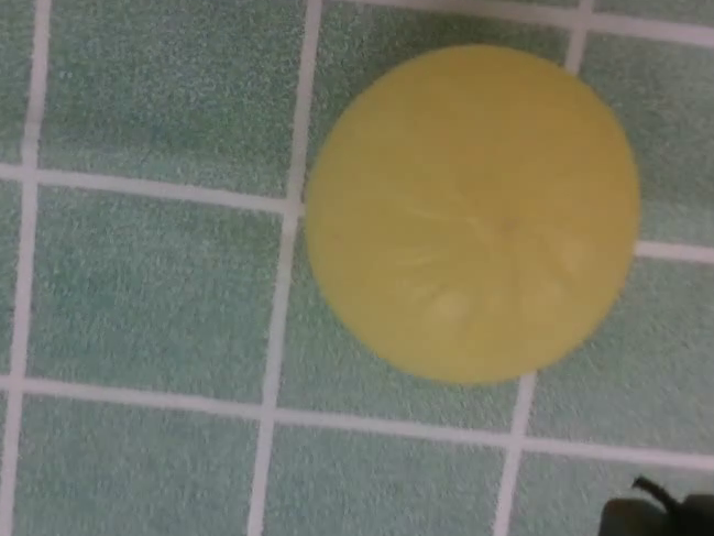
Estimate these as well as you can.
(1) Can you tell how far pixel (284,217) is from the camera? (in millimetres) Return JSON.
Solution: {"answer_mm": 185}
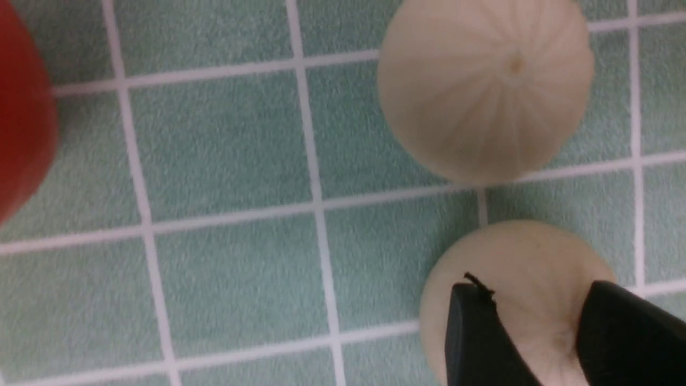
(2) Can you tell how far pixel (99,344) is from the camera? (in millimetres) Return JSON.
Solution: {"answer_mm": 139}
